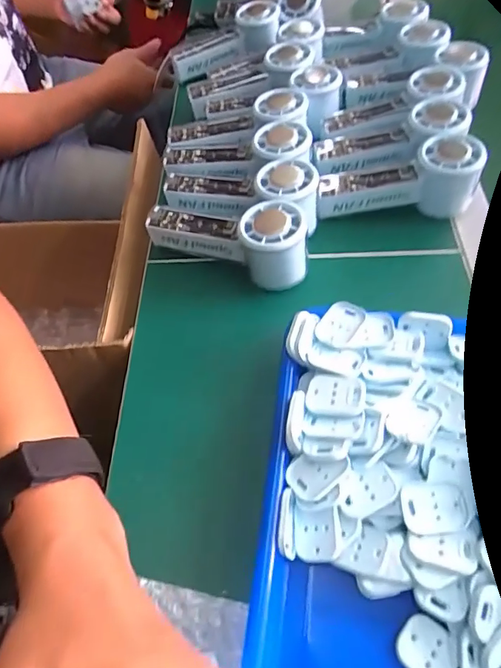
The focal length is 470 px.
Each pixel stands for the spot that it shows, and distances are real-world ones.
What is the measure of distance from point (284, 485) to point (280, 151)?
30.1 centimetres

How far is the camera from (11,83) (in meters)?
0.740

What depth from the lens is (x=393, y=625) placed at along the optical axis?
0.280 metres

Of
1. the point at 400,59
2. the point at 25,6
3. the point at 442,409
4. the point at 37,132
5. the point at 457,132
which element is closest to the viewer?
the point at 442,409

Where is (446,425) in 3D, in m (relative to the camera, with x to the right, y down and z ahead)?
(0.129, 0.060, 0.312)

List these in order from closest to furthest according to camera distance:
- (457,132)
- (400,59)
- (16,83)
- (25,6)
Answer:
1. (457,132)
2. (400,59)
3. (16,83)
4. (25,6)

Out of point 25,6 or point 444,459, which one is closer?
point 444,459

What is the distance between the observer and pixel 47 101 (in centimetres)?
68.2

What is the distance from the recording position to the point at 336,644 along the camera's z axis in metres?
0.282

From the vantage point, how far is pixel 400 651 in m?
0.270

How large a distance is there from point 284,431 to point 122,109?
2.429ft

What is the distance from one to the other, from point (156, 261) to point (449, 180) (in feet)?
0.927

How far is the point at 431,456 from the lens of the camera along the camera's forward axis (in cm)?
30.6

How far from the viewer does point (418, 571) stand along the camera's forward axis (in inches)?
10.93

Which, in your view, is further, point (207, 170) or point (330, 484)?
point (207, 170)

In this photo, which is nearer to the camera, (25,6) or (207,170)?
(207,170)

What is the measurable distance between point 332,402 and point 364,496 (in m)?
0.064

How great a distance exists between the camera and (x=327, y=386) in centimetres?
33.4

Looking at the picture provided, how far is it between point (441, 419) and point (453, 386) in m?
0.031

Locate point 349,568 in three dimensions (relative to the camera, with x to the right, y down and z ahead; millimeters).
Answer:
(60, 142, 288)

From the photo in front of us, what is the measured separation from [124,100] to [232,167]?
470 mm

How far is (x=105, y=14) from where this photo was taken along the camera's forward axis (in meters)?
0.842

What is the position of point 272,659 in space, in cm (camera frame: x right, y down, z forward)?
(1.3, 19.1, 27.9)
